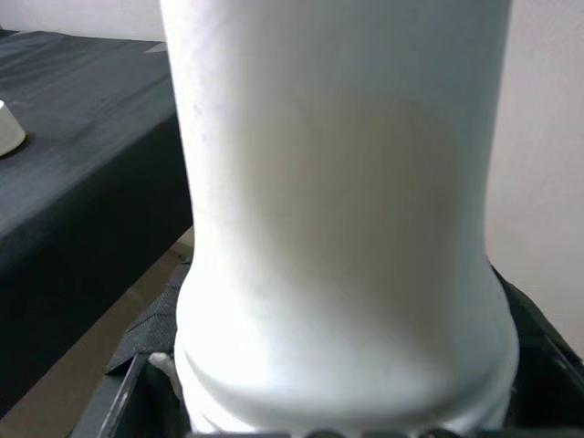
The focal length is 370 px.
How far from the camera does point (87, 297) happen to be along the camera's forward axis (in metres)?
0.323

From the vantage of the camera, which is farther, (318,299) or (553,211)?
(553,211)

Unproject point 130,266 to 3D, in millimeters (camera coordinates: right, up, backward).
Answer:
(-157, -46, -349)

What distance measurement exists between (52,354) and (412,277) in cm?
35.2

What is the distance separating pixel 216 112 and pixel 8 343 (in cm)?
33.2

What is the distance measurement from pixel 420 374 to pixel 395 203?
0.028m

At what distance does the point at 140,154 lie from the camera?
0.342 metres

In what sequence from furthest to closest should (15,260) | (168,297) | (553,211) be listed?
1. (553,211)
2. (15,260)
3. (168,297)

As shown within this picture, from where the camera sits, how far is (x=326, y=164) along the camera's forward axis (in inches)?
2.05

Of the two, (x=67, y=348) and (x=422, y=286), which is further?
(x=67, y=348)

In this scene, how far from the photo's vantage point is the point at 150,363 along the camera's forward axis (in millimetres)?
63

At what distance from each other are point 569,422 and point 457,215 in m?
0.042

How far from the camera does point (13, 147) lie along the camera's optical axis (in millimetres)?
374

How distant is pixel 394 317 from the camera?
0.197 feet

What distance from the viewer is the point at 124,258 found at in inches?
13.52

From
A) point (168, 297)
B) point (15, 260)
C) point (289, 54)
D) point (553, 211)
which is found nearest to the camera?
point (289, 54)

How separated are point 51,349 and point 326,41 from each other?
36.1 cm

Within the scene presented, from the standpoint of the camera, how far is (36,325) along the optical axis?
0.295m

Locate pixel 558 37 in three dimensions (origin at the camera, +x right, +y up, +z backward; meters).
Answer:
(0.255, 0.174, -0.351)

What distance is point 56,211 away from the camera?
0.973ft

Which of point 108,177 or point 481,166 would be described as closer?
point 481,166

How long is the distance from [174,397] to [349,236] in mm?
43

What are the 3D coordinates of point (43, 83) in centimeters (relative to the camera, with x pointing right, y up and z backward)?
(-36.2, 19.4, -52.4)
